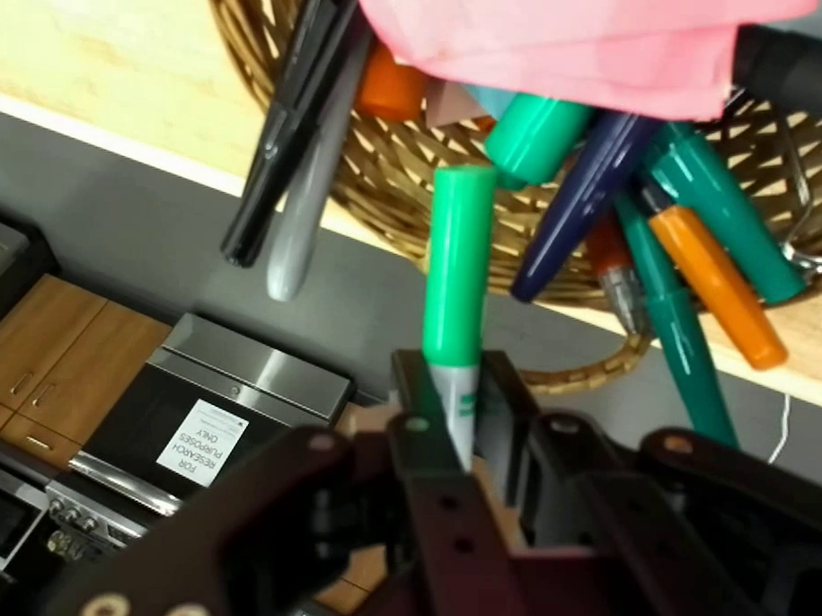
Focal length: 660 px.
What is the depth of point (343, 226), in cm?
38.5
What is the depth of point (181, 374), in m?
2.465
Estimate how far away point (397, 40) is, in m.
0.131
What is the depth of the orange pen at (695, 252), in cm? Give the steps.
Physical size ≈ 4.9 cm
Edge pixels: (643, 178), (776, 365)
Size in the image = √((776 − 643)² + (365 − 178)²) = 229 px
Depth = focal length × physical size / size in the image = 660 × 4.9 / 229 = 14.1 cm
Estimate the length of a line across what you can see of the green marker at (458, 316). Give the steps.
Physical size ≈ 1.3 cm
Edge pixels: (425, 313), (481, 318)
Size in the image = √((481 − 425)² + (318 − 313)²) = 56 px
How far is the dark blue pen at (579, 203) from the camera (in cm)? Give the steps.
Physical size ≈ 1.1 cm
Edge pixels: (557, 190), (599, 215)
Size in the image = √((599 − 557)² + (215 − 190)²) = 49 px
Depth = focal length × physical size / size in the image = 660 × 1.1 / 49 = 14.8 cm
